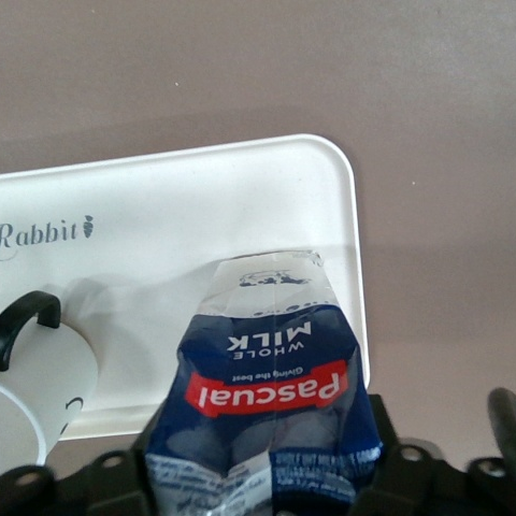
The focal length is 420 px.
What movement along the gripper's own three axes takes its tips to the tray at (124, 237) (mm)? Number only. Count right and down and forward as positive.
[-117, -60, 149]
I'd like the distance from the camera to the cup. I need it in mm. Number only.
250
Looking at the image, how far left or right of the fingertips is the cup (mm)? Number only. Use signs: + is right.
-162
